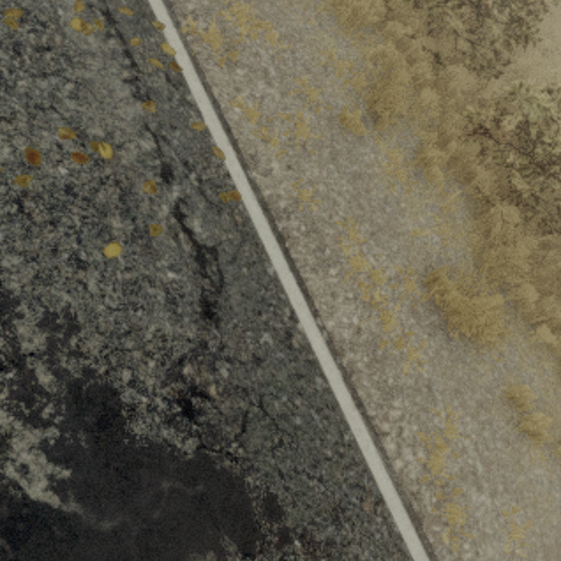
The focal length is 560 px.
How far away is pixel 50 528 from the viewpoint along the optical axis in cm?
378

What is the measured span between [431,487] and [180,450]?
2.69 meters

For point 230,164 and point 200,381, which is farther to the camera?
point 230,164

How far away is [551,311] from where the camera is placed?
24.5 feet

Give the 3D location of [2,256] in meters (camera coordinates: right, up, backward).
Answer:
(-1.93, 0.19, -4.14)

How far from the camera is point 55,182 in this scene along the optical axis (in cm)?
452

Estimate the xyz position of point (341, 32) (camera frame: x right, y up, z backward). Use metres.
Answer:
(0.85, 3.43, -7.45)

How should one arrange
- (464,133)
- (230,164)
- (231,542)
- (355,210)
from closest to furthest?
(231,542)
(230,164)
(355,210)
(464,133)

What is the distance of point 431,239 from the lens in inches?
273

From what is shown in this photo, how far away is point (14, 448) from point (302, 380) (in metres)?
2.29

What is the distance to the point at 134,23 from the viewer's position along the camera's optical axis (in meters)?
5.50

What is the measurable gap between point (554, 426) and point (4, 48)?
23.4 ft

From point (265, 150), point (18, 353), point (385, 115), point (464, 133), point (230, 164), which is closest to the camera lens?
point (18, 353)

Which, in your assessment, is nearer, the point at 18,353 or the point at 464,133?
the point at 18,353

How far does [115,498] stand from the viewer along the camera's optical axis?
401 cm

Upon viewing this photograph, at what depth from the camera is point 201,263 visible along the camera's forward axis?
497cm

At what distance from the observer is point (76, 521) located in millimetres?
3857

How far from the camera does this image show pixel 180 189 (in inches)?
201

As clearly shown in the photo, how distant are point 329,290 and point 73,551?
313cm

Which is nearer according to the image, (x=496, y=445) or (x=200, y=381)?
(x=200, y=381)

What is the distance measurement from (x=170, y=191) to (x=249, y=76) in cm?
206

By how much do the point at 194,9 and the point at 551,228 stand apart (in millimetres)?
5630

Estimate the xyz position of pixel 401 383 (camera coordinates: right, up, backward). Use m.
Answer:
(1.28, -1.06, -5.92)
